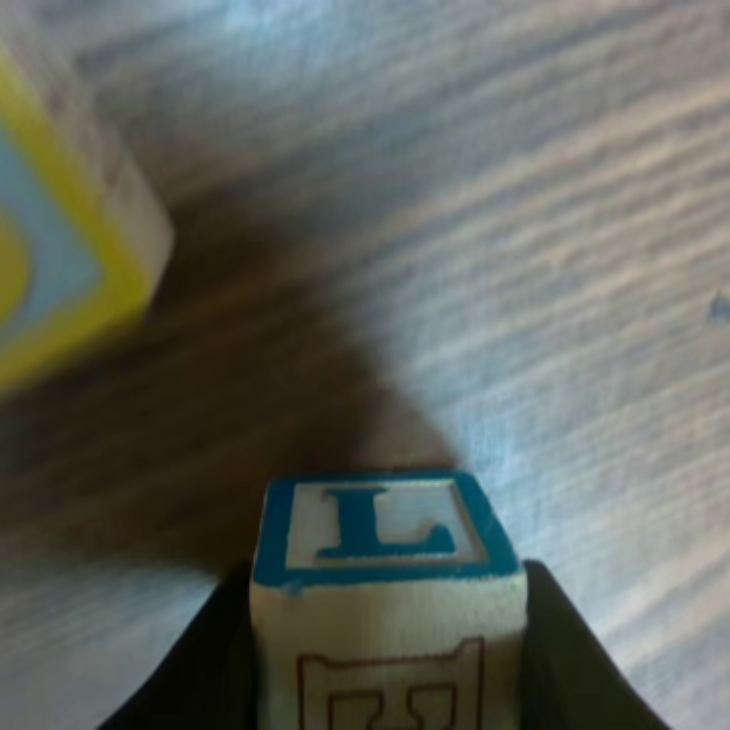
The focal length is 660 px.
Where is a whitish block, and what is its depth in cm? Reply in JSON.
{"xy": [388, 580], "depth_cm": 7.1}
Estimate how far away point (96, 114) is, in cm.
7.8
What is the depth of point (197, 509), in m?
0.10
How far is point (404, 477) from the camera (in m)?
0.10
